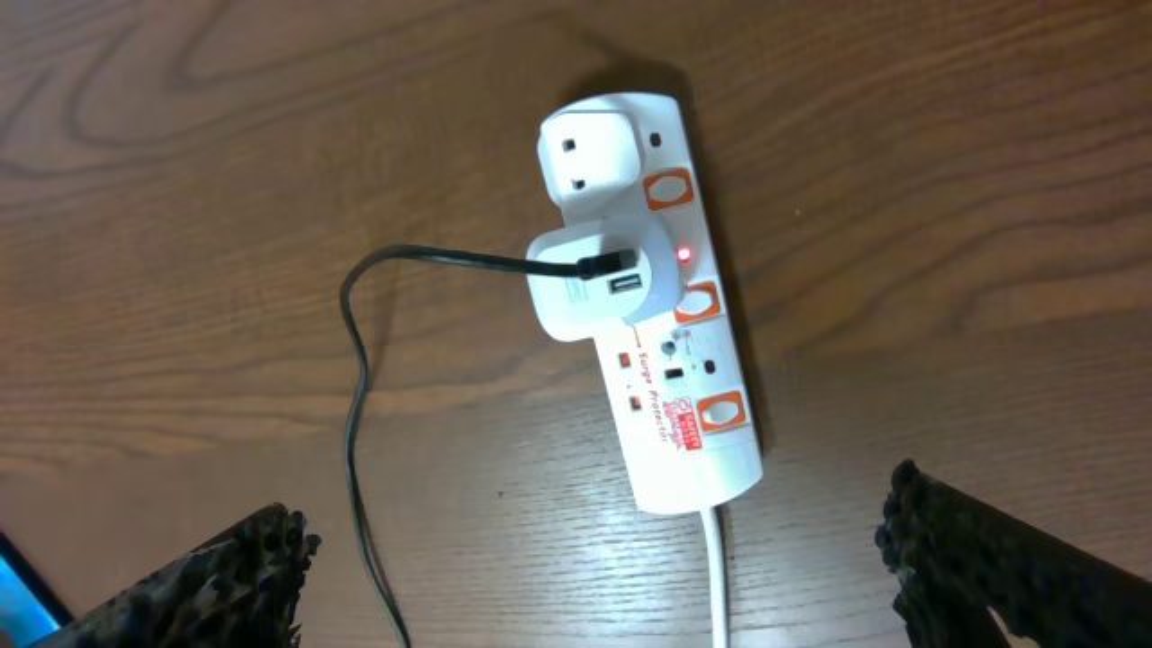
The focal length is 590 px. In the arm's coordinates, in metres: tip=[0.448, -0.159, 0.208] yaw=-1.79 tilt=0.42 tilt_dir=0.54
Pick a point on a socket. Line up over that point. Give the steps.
Socket: at (670, 306)
Where the gripper would land: (691, 345)
Error right in the picture ≈ -0.007 m
Error up in the picture ≈ 0.020 m
Picture right, in the arm's axes = (cos(yaw), sin(yaw)) = (cos(-1.79), sin(-1.79)) = (-0.217, -0.976)
Picture up, in the arm's axes = (-sin(yaw), cos(yaw)) = (0.976, -0.217)
Move = error right × picture right + error up × picture up = -0.007 × (-0.217, -0.976) + 0.020 × (0.976, -0.217) = (0.021, 0.002) m
New position = tip + move = (0.448, -0.159) + (0.021, 0.002) = (0.469, -0.157) m
Distance to move = √(0.021² + 0.002²) = 0.021 m
Lined up already (within 0.02 m)? 0.021 ≥ 0.02, so no
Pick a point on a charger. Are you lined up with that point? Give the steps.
Charger: at (362, 362)
Where the gripper would land: (691, 345)
Error right in the picture ≈ -0.204 m
Error up in the picture ≈ -0.027 m
Picture right, in the arm's axes = (cos(yaw), sin(yaw)) = (cos(-1.79), sin(-1.79)) = (-0.217, -0.976)
Picture up, in the arm's axes = (-sin(yaw), cos(yaw)) = (0.976, -0.217)
Move = error right × picture right + error up × picture up = -0.204 × (-0.217, -0.976) + (-0.027) × (0.976, -0.217) = (0.018, 0.205) m
New position = tip + move = (0.448, -0.159) + (0.018, 0.205) = (0.466, 0.046) m
Distance to move = √(0.018² + 0.205²) = 0.206 m
Lined up (within 0.02 m)? 0.206 ≥ 0.02, so no
